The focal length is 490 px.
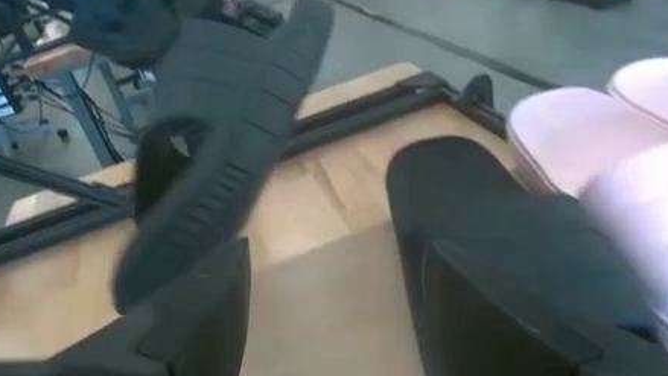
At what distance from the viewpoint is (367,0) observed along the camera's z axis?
15.224 ft

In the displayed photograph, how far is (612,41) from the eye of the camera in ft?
9.40

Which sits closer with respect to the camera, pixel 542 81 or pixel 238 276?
pixel 238 276

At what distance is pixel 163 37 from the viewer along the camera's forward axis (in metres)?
0.24

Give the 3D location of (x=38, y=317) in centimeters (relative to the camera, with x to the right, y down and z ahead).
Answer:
(-35.3, 15.5, 55.9)

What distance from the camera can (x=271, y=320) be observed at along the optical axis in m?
0.29

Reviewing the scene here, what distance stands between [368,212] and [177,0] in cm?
38.5

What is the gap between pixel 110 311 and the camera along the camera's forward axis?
0.54 meters

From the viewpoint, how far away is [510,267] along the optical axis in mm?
214

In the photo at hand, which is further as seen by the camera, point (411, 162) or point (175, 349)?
point (411, 162)

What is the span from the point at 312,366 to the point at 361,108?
577mm

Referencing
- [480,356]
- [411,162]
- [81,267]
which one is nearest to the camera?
[480,356]

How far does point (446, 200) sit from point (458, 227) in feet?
0.18

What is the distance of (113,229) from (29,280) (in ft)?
0.41

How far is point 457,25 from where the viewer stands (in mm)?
3616

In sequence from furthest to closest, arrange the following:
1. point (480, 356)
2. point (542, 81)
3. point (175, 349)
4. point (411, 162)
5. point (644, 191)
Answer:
point (542, 81)
point (411, 162)
point (644, 191)
point (480, 356)
point (175, 349)

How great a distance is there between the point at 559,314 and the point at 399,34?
388.6cm

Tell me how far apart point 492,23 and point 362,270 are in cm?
355.5

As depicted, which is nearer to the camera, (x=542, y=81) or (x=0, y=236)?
(x=0, y=236)

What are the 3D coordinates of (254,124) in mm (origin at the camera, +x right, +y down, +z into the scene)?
(-31, -25, 191)

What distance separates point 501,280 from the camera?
0.281ft

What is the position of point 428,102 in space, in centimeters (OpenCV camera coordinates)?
(14.3, -13.1, 77.2)

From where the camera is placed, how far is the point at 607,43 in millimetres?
2857
